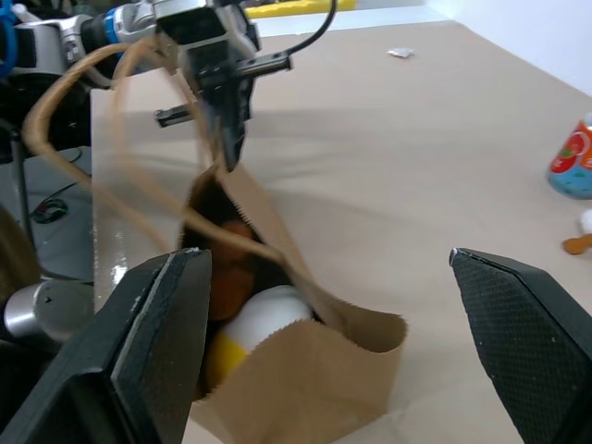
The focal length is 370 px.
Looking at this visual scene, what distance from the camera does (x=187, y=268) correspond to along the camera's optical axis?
0.078 meters

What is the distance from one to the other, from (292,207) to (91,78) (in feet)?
0.790

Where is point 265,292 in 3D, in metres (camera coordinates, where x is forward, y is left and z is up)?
(0.257, 0.017, -0.049)

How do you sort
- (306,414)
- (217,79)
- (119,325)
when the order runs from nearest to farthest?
(119,325) < (306,414) < (217,79)

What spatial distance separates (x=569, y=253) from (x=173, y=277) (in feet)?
1.295

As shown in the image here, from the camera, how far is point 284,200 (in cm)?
38.2

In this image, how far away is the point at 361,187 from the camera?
404 millimetres

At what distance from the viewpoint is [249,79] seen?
0.964 feet

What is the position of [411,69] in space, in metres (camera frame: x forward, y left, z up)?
(0.627, -0.208, 0.264)

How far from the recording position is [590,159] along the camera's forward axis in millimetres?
384

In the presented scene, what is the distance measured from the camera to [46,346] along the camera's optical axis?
364mm

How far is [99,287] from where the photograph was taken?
1.035 ft

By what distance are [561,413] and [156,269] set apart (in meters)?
0.078

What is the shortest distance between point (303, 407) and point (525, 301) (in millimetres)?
142

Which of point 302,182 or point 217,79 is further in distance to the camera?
point 302,182

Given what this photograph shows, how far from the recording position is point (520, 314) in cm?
7.2

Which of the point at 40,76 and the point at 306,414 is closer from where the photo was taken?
the point at 306,414
